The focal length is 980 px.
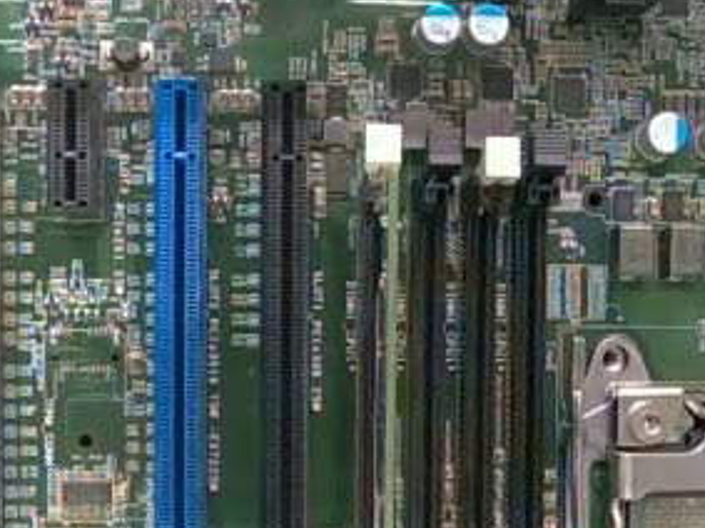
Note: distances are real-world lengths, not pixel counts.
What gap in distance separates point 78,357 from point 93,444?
18 millimetres

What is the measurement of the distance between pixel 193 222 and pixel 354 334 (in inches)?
1.54

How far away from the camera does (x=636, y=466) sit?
19.4 cm

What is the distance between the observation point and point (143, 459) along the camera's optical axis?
7.65 inches

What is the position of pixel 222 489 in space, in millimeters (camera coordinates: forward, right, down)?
(195, -26, 46)

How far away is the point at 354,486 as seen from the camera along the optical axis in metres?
0.20

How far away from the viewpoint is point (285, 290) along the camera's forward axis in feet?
0.65

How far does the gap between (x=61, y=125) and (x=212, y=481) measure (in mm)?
76

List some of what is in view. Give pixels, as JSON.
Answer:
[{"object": "ram", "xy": [392, 464]}]

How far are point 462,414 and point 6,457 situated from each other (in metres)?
0.09

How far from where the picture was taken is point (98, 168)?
19.4cm

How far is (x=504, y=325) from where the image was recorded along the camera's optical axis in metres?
0.20

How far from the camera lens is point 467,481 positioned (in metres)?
0.20

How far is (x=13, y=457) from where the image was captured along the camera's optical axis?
193 mm

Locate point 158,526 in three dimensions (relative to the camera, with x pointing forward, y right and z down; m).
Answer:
(0.186, -0.038, 0.051)
